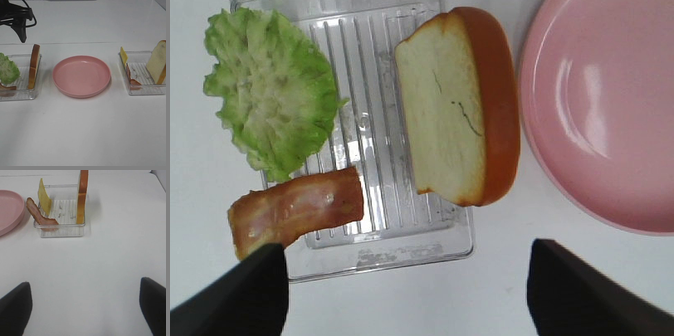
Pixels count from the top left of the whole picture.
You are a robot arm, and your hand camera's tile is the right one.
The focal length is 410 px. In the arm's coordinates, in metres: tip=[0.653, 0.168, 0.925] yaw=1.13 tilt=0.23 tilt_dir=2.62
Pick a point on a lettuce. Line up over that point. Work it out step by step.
Lettuce: pixel (271, 98)
Going straight down, the gripper lands at: (397, 171)
Offset right in the picture ≈ -0.087 m
Offset up in the picture ≈ 0.053 m
Picture right, in the arm's axes = (cos(yaw), sin(yaw)) = (cos(1.13), sin(1.13)) = (0.427, 0.904)
Picture up, in the arm's axes = (-sin(yaw), cos(yaw)) = (-0.904, 0.427)
Move = offset right · picture right + offset up · picture up = -0.087 · (0.427, 0.904) + 0.053 · (-0.904, 0.427) = (-0.085, -0.056) m
Goal = tip + move = (0.653, 0.168) + (-0.085, -0.056) = (0.568, 0.112) m
Distance to move = √((-0.085)² + (-0.056)²) = 0.102 m
Lined up before the move (within 0.02 m)? 0.102 ≥ 0.02, so no
